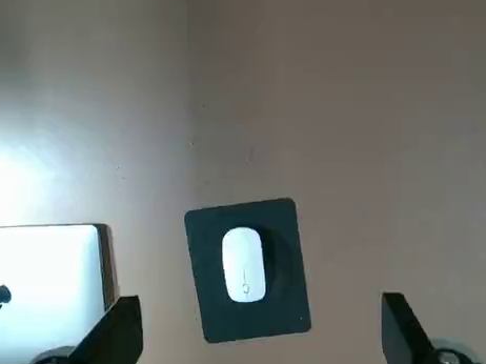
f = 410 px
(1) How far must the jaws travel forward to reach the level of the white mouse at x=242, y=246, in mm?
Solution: Approximately 416 millimetres
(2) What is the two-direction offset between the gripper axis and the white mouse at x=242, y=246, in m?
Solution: Left: 0.058 metres, then down: 0.128 metres
